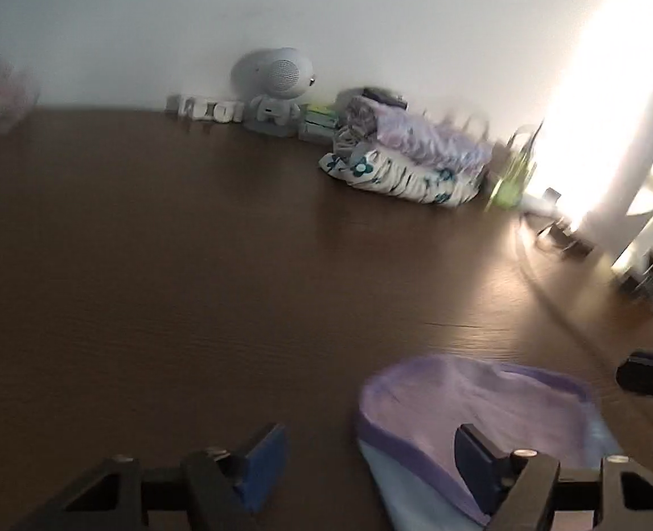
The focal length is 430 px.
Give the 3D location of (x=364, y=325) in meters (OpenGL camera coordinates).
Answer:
(0.024, -0.038, -0.269)

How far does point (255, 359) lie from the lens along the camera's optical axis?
0.721 feet

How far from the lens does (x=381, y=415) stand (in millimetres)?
201

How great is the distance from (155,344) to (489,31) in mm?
694

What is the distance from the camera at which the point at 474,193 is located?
521 mm

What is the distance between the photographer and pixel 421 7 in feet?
1.905

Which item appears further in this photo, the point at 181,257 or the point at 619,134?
the point at 619,134

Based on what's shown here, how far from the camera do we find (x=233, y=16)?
561mm

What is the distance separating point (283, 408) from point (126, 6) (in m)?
0.650

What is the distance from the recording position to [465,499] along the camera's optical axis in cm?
16.5

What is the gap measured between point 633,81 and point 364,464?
90.9cm

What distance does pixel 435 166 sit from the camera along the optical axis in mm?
474

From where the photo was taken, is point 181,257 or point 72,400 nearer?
point 72,400

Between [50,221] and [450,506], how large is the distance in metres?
0.333

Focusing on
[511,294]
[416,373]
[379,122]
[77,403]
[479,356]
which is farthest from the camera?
[379,122]

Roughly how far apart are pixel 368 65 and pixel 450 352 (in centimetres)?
52.8

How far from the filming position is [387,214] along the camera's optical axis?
443 mm

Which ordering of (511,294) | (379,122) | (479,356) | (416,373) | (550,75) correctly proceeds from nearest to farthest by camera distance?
(416,373), (479,356), (511,294), (379,122), (550,75)

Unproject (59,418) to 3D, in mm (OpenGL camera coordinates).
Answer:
(-123, -62, -154)

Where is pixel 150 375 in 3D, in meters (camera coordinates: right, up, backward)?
(-0.088, -0.051, -0.191)

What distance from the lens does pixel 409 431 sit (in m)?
0.195

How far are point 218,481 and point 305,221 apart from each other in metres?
0.308

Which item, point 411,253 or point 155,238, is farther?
point 411,253
